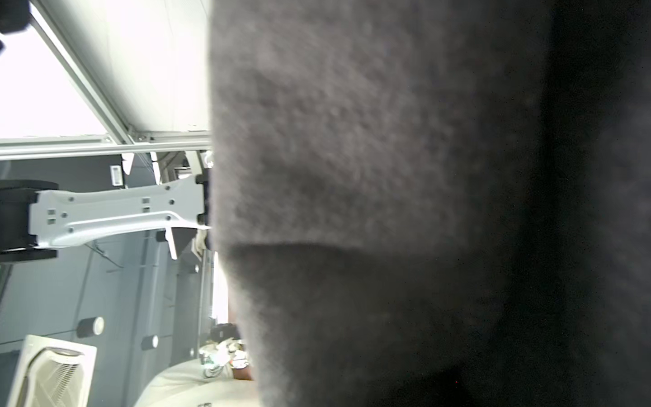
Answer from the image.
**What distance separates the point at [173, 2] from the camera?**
50.9 cm from the camera.

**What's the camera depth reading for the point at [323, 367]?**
Approximately 6.6 cm.

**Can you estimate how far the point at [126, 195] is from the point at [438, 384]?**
Just about 40.4 cm.

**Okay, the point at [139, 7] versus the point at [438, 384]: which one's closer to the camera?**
The point at [438, 384] is nearer the lens.

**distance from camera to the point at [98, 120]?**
Somewhere near 71.0 cm.

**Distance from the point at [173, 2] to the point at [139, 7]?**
Roughly 5.3 cm.

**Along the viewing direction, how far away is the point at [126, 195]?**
The point at [126, 195] sits about 38.4 cm away.

